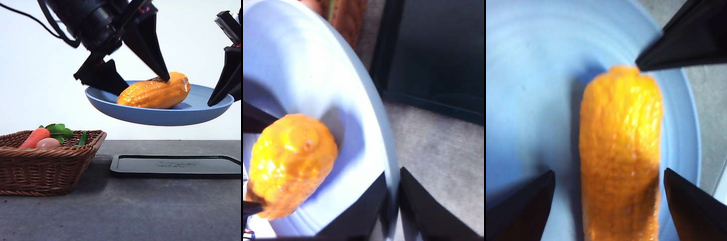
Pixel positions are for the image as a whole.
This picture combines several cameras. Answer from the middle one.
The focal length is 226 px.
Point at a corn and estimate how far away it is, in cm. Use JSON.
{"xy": [290, 160], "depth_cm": 12.0}
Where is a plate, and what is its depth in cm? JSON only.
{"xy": [295, 65], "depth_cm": 15.5}
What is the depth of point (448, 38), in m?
0.237
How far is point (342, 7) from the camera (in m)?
0.257
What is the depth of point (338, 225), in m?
0.070
